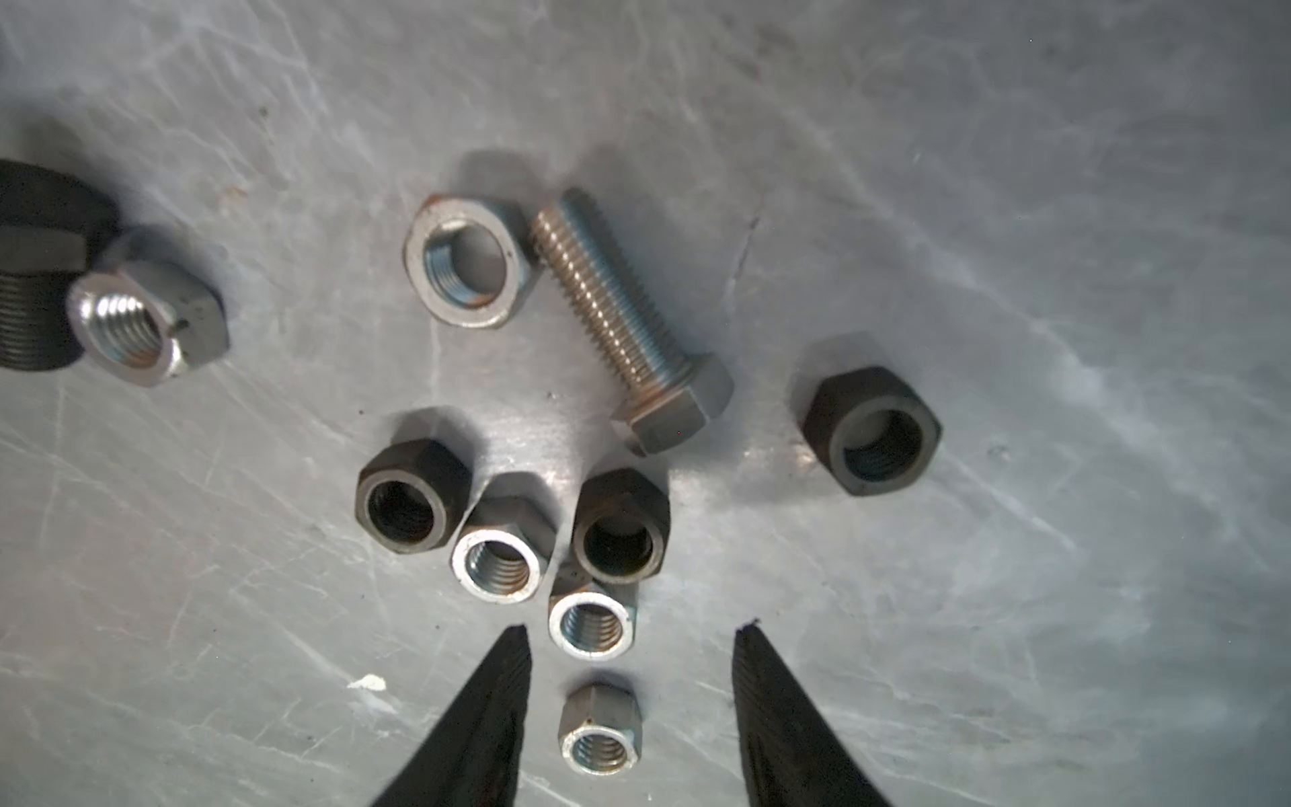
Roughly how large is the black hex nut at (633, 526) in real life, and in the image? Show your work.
Physical size ≈ 2.3 cm
Edge pixels: (574, 522), (670, 530)
Apparent size = sqrt((670 - 574)^2 + (530 - 522)^2) = 96 px
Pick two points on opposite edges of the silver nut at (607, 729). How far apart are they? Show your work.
Physical size ≈ 2.5 cm
Edge pixels: (559, 729), (641, 729)
Apparent size = 641 - 559 = 82 px
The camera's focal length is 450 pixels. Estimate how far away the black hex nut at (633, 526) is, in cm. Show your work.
Distance from the camera = focal length * physical size / apparent size = 450 * 2.3 / 96 = 10.8 cm
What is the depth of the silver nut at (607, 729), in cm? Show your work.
Distance from the camera = focal length * physical size / apparent size = 450 * 2.5 / 82 = 13.7 cm
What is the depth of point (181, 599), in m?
0.143
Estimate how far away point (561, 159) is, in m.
0.094
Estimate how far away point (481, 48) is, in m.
0.088
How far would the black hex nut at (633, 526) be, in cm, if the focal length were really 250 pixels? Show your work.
Distance from the camera = focal length * physical size / apparent size = 250 * 2.3 / 96 = 6.0 cm
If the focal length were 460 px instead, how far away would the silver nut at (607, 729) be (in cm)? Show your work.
Distance from the camera = focal length * physical size / apparent size = 460 * 2.5 / 82 = 14.0 cm
